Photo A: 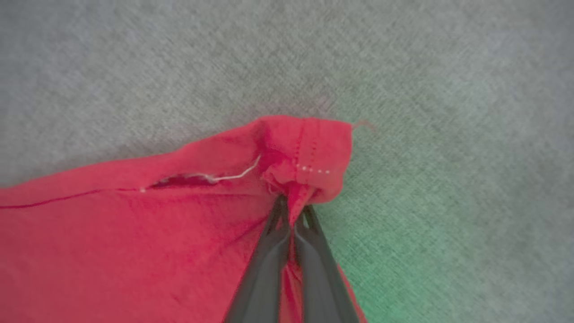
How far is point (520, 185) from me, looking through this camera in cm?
9.6cm from the camera.

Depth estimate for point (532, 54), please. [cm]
Approximately 9.1cm.

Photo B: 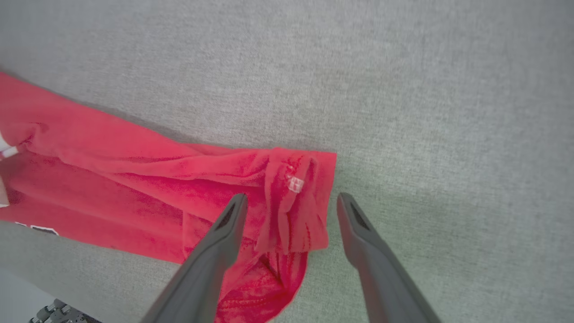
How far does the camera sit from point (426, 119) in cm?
Around 14.4cm.

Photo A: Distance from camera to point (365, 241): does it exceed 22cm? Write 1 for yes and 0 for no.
0

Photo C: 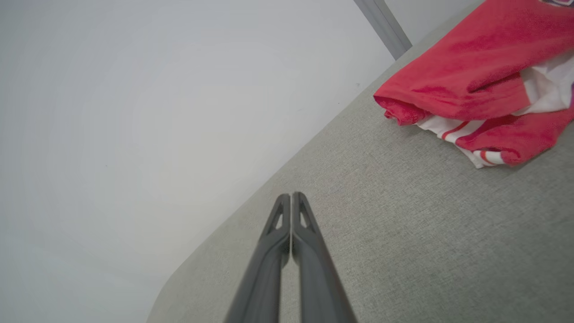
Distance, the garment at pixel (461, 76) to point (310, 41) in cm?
Roughly 41.5cm.

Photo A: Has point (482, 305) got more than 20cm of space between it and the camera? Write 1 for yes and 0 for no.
0

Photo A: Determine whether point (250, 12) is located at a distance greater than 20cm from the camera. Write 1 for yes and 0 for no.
0

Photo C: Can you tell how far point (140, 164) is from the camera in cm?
Close to 60.8cm.

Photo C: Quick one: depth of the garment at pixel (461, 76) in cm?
That's 17.3cm.

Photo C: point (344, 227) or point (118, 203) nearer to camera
That would be point (344, 227).

